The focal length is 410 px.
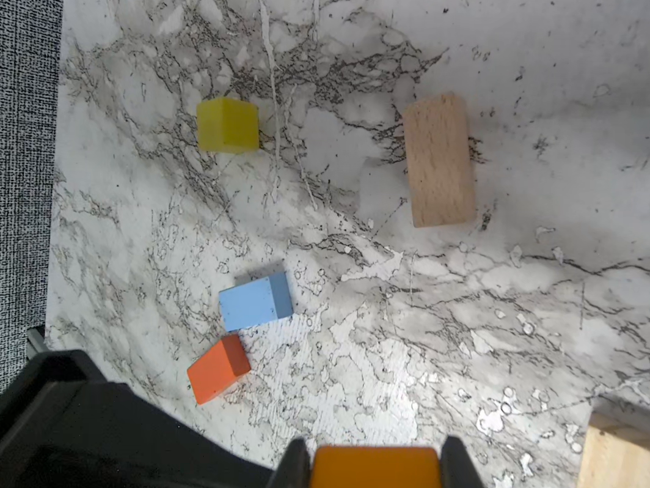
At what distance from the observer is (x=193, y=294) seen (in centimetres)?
37.4

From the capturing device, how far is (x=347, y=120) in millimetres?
247

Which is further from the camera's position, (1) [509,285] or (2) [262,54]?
(2) [262,54]

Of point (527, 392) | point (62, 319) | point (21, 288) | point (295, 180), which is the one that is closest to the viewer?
point (527, 392)

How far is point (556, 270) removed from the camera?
0.569 ft

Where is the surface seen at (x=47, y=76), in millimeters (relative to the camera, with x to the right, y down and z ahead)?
(-363, -210, 593)

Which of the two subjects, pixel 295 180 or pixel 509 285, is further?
pixel 295 180

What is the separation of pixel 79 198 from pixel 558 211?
0.53 metres

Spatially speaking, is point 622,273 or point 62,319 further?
point 62,319

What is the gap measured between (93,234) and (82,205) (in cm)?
4.2

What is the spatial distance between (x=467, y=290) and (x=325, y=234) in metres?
0.10

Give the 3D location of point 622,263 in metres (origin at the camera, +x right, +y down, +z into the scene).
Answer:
(0.124, 0.008, 0.156)

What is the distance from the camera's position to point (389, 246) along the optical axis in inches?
9.21

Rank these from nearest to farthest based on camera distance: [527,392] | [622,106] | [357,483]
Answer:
[357,483]
[622,106]
[527,392]

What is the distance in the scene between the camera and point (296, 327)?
29.1 centimetres

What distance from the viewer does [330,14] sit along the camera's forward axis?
25.0 centimetres

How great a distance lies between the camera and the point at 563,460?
0.18 metres

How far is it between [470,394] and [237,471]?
138mm

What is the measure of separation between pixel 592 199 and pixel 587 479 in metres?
0.11

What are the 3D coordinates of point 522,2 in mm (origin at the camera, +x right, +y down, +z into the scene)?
(91, -104, 174)

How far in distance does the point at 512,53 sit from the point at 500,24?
0.048 ft

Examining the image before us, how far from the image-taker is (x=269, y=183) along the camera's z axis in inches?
11.77

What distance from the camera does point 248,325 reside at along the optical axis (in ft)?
0.99
